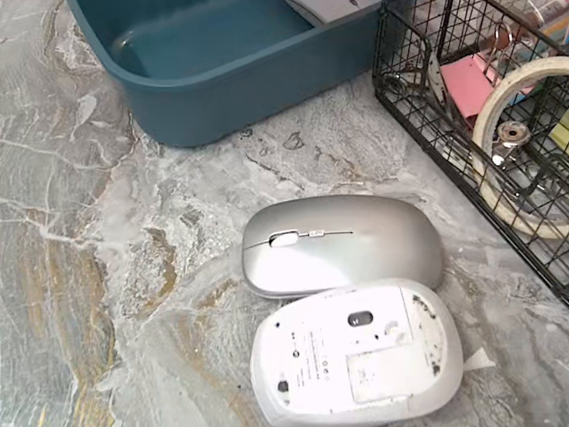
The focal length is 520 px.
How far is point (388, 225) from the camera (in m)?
0.290
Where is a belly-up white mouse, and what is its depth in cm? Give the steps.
Location: (354, 361)
Edge pixels: (251, 377), (457, 337)
Size in the image = sqrt((457 - 251)^2 + (377 - 337)^2) = 210 px
True size ≈ 9.7 cm
Distance from the camera = focal length * true size / size in the image = 520 * 9.7 / 210 = 24.0 cm
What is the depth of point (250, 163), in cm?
34.9
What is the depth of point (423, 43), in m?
0.358
